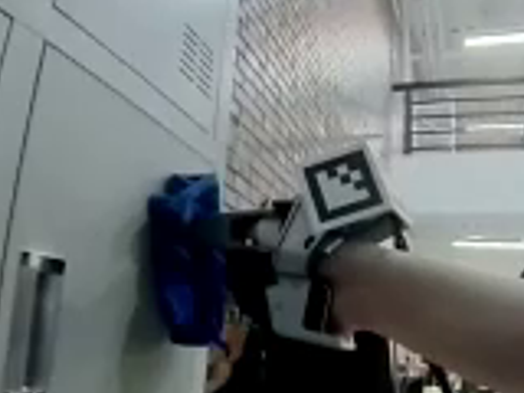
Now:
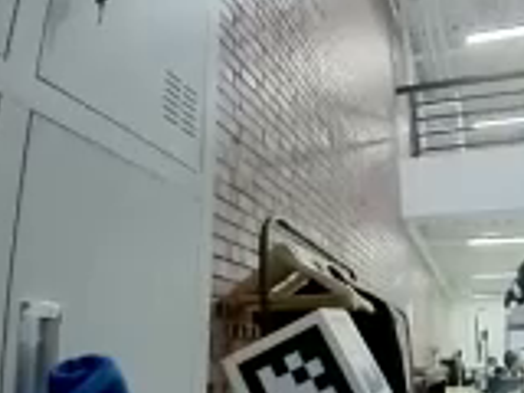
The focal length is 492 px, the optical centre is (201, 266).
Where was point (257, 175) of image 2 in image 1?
[253, 158]
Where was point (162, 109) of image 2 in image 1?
[179, 63]
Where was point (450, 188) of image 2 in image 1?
[439, 188]
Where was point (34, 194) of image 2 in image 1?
[42, 133]
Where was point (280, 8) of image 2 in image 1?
out of view
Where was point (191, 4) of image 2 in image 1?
out of view
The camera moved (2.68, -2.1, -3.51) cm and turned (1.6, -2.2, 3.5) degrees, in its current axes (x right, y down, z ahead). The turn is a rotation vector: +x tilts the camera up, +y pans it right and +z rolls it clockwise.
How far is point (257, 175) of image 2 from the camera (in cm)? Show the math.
Match in image 1: (253, 158)
Lens distortion: small
With the camera's turn undone = (253, 158) rotated by (-1.6, 2.2, -3.5) degrees = (266, 168)
Shift in x = 266 - 257 = 9 px, too small to triangulate
Depth ≈ 205.7 cm
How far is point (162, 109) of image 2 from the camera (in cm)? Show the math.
Match in image 1: (179, 63)
Lens distortion: too large to triangulate
Depth ≈ 51.6 cm
